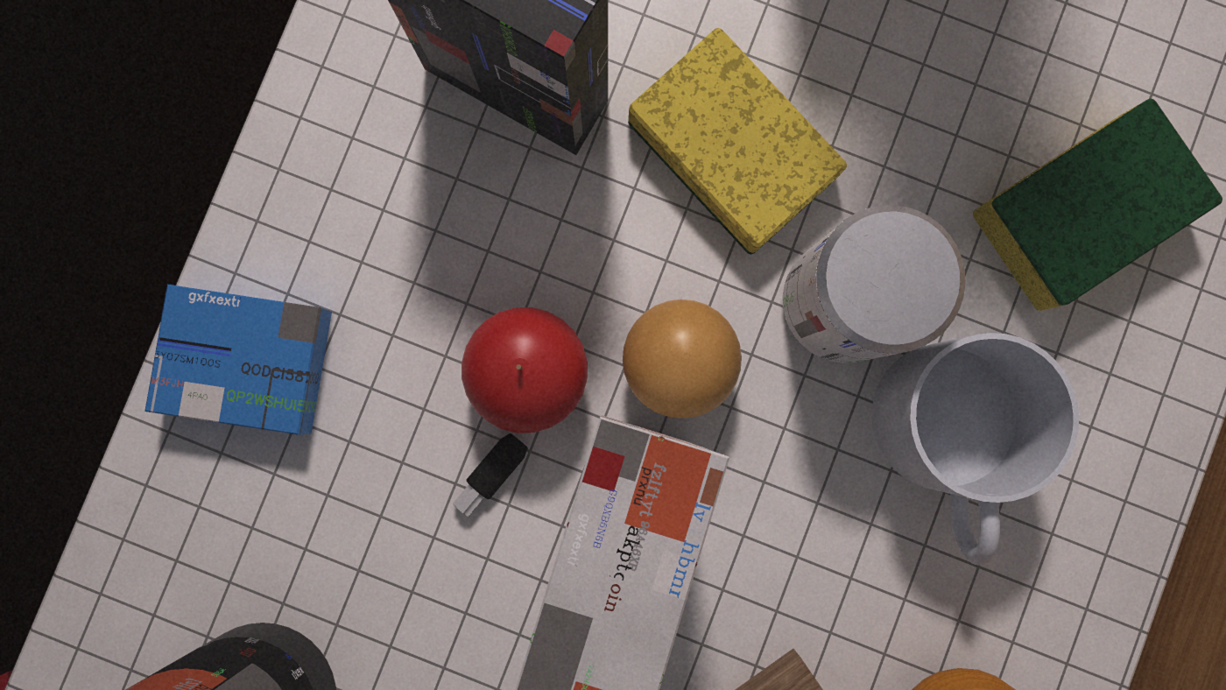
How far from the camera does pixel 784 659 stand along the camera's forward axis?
0.607 metres

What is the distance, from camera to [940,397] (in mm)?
622

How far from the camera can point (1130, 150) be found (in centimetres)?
59.7

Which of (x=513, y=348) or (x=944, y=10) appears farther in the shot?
(x=944, y=10)

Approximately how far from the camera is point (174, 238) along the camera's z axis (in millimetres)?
1129

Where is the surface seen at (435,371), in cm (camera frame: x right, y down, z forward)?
(-10.5, 1.6, 62.6)

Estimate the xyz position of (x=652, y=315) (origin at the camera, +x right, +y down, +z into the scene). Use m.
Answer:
(0.022, -0.016, 0.577)

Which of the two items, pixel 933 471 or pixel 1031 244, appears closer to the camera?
pixel 933 471

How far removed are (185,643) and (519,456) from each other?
0.733 feet

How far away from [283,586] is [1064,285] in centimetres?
47.9

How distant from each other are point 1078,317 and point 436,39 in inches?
15.89

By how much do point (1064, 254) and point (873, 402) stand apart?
0.134 metres

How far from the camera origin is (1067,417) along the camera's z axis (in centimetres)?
55.2

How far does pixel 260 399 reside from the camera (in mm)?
597

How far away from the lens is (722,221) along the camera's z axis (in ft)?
2.039

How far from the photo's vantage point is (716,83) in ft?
1.988
